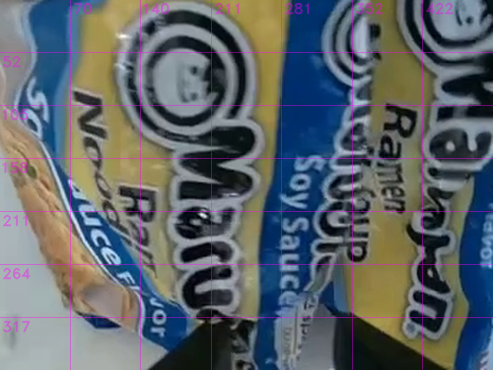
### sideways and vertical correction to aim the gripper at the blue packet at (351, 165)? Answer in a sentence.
For a straight-on approach to the blue packet at (351, 165), shift the end effector 0.9 centimeters right and 4.2 centimeters up.

